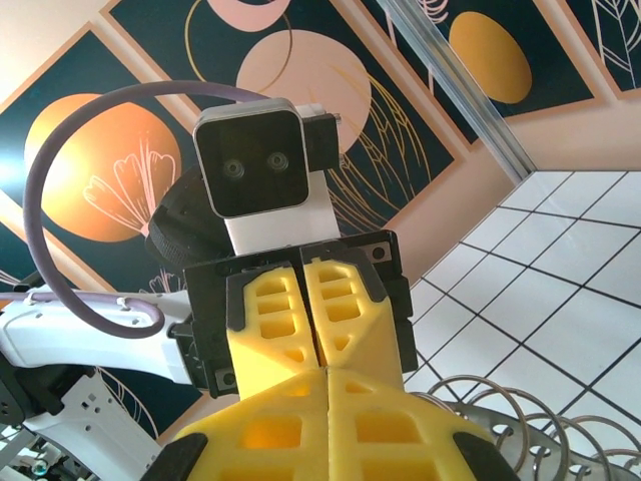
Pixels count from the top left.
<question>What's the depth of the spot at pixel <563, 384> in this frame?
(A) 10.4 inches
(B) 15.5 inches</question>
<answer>B</answer>
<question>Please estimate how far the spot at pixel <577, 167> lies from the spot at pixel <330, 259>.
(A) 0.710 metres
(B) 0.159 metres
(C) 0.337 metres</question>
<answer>A</answer>
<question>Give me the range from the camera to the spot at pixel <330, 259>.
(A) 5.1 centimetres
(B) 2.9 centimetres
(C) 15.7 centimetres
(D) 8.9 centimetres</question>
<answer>C</answer>
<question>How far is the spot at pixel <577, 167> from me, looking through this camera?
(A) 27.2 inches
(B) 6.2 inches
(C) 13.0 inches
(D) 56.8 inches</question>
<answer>A</answer>
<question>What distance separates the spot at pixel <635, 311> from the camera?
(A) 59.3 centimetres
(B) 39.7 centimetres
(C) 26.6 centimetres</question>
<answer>B</answer>
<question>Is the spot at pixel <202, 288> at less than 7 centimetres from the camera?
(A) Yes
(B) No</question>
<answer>B</answer>
